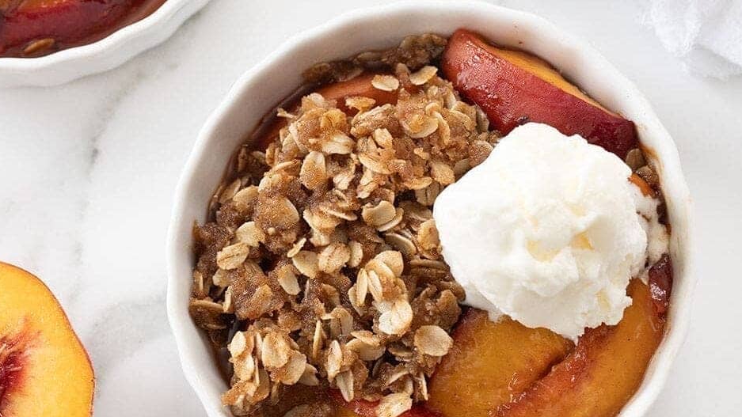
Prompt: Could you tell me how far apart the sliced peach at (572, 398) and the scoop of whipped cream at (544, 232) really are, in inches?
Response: approximately 1.9 inches

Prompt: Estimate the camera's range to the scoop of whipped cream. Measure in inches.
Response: approximately 15.6 inches

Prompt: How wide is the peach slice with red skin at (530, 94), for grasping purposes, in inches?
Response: approximately 0.8 inches

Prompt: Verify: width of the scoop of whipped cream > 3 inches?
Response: nope

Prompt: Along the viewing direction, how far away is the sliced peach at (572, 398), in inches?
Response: approximately 16.4 inches

